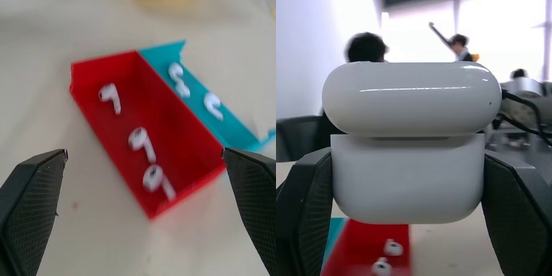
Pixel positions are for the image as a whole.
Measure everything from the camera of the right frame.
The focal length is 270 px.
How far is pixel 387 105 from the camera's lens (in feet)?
0.25

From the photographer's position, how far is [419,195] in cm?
8.6

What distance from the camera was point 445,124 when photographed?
8.0cm

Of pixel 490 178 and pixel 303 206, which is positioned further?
pixel 490 178

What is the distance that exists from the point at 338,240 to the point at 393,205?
25.7 cm

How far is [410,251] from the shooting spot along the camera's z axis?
33.3 centimetres

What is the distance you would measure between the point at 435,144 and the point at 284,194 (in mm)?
47

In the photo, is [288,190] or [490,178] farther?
[490,178]

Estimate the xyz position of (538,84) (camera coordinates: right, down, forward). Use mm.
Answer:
(157, -68, 359)

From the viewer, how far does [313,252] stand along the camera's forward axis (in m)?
0.07

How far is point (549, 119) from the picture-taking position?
36.2cm

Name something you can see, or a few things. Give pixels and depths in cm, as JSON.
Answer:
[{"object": "case", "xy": [408, 147], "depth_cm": 8.7}]

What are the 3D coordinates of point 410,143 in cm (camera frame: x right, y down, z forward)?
(-0.1, 0.2, 8.7)

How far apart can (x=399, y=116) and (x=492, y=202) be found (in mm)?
41

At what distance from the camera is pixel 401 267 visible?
30.7cm

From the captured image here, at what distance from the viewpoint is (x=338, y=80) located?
0.255ft

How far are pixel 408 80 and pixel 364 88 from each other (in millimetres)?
13
